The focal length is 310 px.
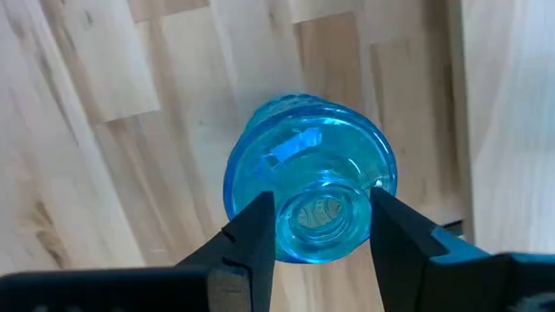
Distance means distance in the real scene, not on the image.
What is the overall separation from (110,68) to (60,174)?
0.244 feet

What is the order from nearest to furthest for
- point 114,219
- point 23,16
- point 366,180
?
point 366,180 → point 23,16 → point 114,219

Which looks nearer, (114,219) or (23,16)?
(23,16)

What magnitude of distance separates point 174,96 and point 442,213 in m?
0.203

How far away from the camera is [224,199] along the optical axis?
12.1 centimetres

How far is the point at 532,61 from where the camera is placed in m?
0.153

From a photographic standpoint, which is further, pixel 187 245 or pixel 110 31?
pixel 187 245

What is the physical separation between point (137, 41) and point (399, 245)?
0.175 metres

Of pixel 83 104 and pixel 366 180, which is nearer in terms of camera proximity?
pixel 366 180

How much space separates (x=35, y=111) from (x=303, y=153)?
169 millimetres

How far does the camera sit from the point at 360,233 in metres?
0.110

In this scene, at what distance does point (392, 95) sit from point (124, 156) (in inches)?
6.85

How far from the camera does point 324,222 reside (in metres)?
0.110

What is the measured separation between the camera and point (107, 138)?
0.629ft

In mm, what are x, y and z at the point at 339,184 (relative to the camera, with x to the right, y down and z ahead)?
(22, 10, 107)

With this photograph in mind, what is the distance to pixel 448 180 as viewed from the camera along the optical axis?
0.217 metres

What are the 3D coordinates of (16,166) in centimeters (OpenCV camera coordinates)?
(-15.8, 0.7, 19.2)

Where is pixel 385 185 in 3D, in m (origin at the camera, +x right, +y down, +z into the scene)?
(0.043, 0.012, 0.121)

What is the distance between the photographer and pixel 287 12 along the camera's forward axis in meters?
0.180

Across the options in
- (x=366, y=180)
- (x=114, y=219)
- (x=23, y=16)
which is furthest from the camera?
(x=114, y=219)

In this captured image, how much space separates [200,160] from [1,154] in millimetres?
116

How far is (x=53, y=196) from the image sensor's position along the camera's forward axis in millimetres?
199

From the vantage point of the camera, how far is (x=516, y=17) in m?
0.147
